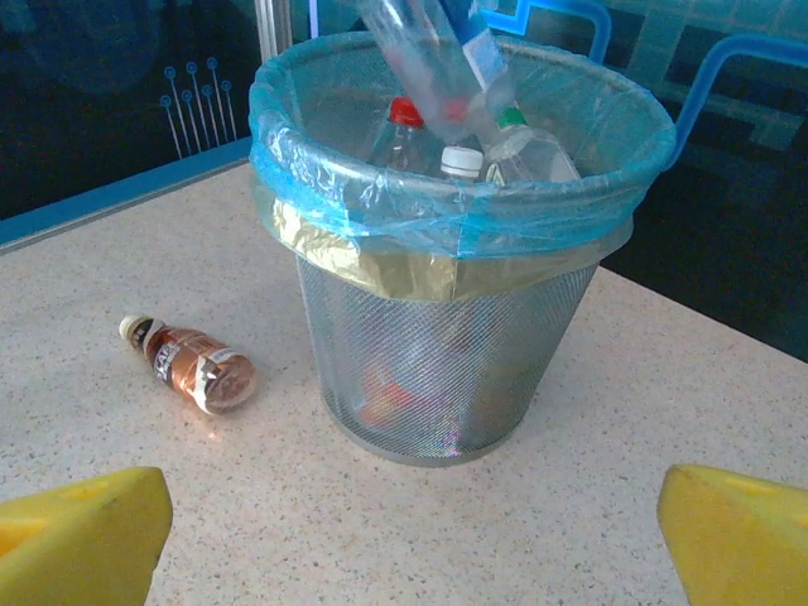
Not the length, the width: how wide is the bottle located at (211,375)? Answer: 0.053 m, roughly.
How far would I have to move to get from the bin located at (445,287) to the bottle located at (211,375) in a straight line? Answer: Approximately 0.255 m.
